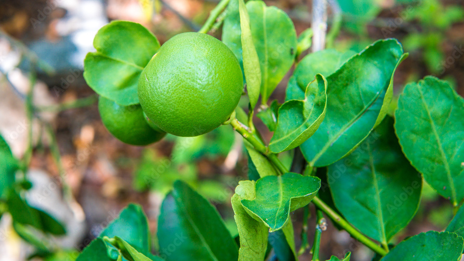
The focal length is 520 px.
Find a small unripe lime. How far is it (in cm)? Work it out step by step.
Location: (190, 84)
Edges: (151, 120), (228, 48)
Span in pixels = √((228 - 151)² + (120 - 48)²) = 105 px
True span ≈ 4.2 cm
Distance = focal length × true span / span in pixels = 520 × 4.2 / 105 = 20.8 cm
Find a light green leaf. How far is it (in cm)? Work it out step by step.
Location: (354, 102)
Edges: (315, 166), (393, 39)
Span in pixels = √((393 - 315)² + (166 - 39)²) = 149 px
True span ≈ 6.4 cm
Distance = focal length × true span / span in pixels = 520 × 6.4 / 149 = 22.3 cm
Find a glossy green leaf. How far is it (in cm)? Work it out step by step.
Location: (376, 185)
Edges: (375, 128), (378, 240)
Span in pixels = √((378 - 375)² + (240 - 128)²) = 112 px
True span ≈ 5.2 cm
Distance = focal length × true span / span in pixels = 520 × 5.2 / 112 = 24.1 cm
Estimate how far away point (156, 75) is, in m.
0.205
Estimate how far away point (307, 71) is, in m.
0.233
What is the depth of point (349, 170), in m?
0.243
